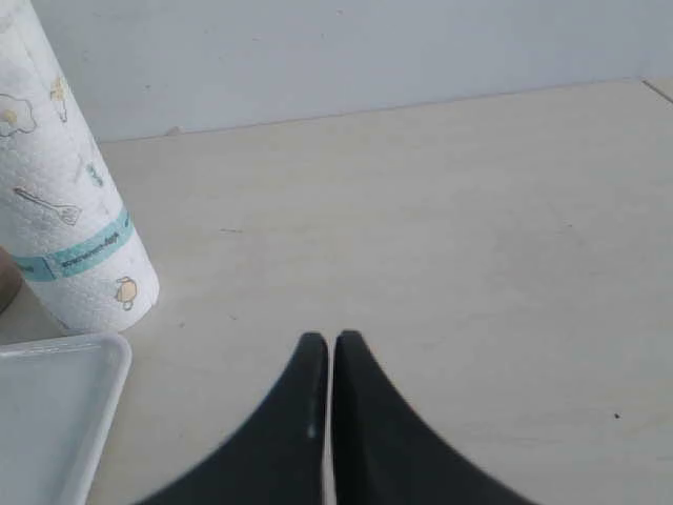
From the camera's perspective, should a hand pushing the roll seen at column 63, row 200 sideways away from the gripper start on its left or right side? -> right
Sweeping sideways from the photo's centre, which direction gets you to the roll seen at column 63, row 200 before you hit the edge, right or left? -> left
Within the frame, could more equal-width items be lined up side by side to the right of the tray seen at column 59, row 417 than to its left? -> yes
